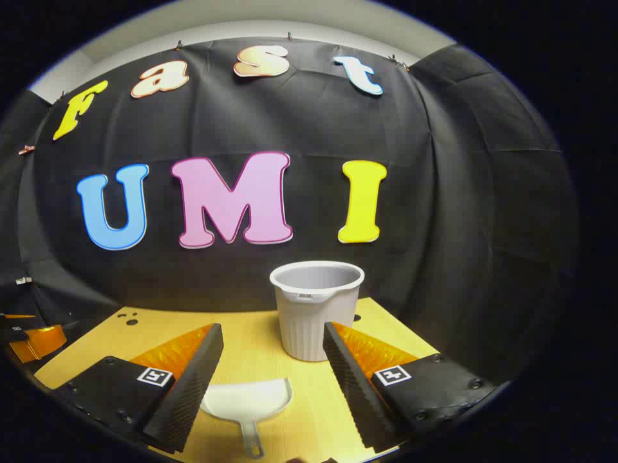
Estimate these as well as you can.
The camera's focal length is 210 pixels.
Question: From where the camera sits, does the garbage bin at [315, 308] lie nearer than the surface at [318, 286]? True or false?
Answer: true

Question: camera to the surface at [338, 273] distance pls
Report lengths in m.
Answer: approximately 0.533m

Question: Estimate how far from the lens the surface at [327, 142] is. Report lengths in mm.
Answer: approximately 609mm

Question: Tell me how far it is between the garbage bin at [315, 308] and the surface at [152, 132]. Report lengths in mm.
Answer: approximately 731mm

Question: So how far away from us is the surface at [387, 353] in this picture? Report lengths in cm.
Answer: approximately 9.2cm

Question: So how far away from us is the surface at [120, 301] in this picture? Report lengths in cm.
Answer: approximately 49.2cm

